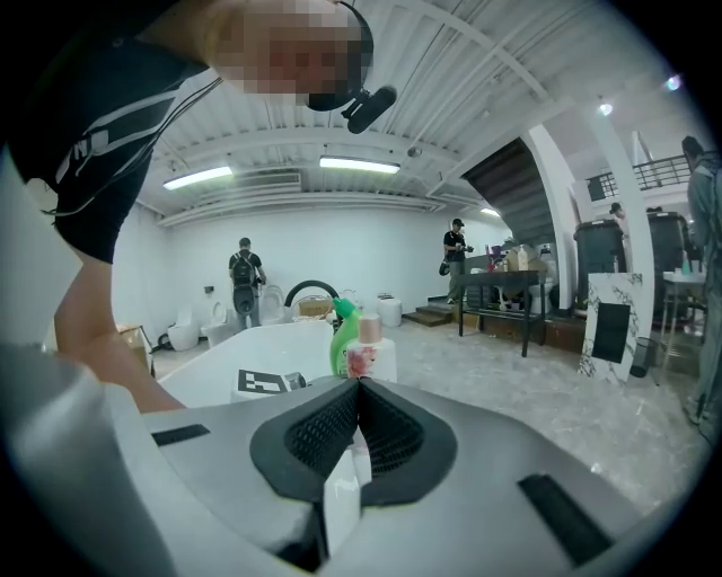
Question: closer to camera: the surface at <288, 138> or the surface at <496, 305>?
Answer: The surface at <288, 138> is closer to the camera.

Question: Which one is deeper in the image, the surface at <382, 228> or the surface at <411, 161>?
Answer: The surface at <382, 228> is the farther one.

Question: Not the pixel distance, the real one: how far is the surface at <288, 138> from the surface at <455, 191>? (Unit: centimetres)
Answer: roughly 339 cm

